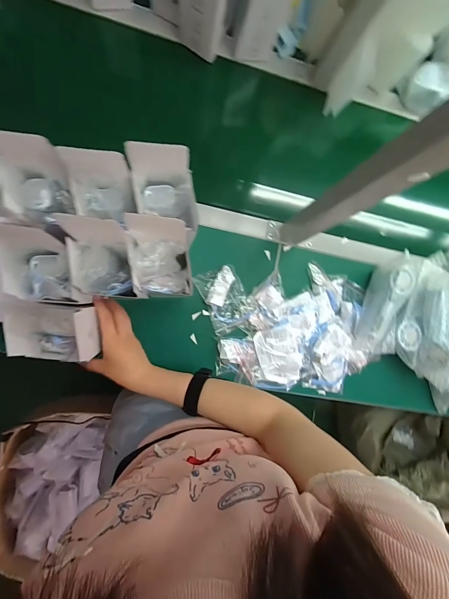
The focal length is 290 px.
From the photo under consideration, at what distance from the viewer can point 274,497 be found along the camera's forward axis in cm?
21.7

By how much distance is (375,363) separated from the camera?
2.504 feet

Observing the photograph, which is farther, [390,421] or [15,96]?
[390,421]

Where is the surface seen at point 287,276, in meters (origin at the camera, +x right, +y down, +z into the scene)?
(0.129, -0.048, 0.590)

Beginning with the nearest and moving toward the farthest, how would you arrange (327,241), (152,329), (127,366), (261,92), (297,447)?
(297,447), (127,366), (152,329), (327,241), (261,92)

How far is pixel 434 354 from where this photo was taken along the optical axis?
21.97 inches

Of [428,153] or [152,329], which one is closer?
[428,153]

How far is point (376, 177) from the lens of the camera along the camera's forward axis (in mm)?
315

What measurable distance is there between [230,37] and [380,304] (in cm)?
60.8

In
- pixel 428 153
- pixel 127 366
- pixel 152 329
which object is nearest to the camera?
pixel 428 153

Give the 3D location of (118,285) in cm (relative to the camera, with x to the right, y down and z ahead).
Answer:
(-14.7, -2.0, 40.4)

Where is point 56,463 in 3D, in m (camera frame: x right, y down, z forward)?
(-0.486, 0.472, 0.836)

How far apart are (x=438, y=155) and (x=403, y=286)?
364mm

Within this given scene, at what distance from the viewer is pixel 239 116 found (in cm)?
78.8

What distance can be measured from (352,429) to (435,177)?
111.9 cm

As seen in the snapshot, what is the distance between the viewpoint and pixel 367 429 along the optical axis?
1111 millimetres

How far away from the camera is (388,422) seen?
108.9 centimetres

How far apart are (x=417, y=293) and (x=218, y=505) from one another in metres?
0.553

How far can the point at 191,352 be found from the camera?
56.2cm

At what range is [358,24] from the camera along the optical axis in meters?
0.483

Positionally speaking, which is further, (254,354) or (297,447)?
(254,354)

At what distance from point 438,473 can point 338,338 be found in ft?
2.846

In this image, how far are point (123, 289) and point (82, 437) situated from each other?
0.683 metres
